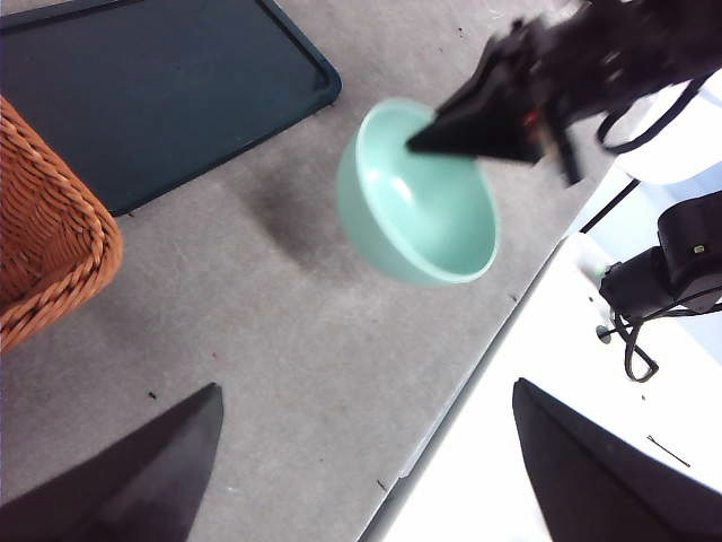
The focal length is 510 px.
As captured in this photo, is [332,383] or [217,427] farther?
[332,383]

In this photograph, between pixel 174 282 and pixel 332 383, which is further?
pixel 332 383

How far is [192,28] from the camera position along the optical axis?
0.434m

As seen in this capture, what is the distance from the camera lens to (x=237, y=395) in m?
0.328

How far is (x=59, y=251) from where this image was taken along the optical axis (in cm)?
28.1

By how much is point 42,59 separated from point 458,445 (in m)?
0.408

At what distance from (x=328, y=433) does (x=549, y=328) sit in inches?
9.78

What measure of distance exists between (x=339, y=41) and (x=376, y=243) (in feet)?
0.995

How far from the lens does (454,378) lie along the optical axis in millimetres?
411

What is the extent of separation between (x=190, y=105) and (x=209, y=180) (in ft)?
0.214

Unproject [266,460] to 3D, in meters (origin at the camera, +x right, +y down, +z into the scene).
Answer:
(-0.064, 0.117, 0.320)

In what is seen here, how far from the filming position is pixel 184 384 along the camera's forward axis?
0.316 meters

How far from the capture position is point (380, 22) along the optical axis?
0.569 metres

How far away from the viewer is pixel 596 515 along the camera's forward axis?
8.5cm

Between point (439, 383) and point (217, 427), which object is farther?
point (439, 383)

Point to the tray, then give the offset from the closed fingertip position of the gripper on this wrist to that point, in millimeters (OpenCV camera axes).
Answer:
(148, 92), offset (-167, -165, 264)

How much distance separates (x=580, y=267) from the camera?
0.545m

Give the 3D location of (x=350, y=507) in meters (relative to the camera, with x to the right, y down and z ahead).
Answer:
(-0.012, 0.152, 0.332)

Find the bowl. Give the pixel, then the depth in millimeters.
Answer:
(423, 208), 394 millimeters
